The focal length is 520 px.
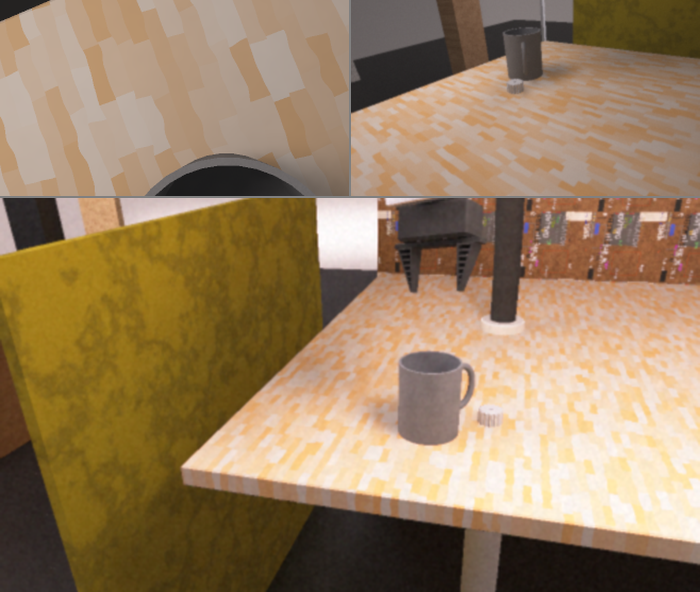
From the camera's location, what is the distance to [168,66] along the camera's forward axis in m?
0.312

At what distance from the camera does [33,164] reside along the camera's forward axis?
1.031 ft

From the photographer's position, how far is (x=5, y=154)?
317 mm

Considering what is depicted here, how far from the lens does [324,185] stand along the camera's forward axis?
29.9 cm

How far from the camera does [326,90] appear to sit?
30.3cm

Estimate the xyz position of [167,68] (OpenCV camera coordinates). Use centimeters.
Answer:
(-0.4, -1.8, 31.2)

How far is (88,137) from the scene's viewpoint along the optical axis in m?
0.313

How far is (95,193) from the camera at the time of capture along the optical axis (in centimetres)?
30.9

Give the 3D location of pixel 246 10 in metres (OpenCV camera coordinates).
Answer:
(0.042, -0.052, 0.311)

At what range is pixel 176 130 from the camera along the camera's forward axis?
0.309 metres

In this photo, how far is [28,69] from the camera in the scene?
1.050ft
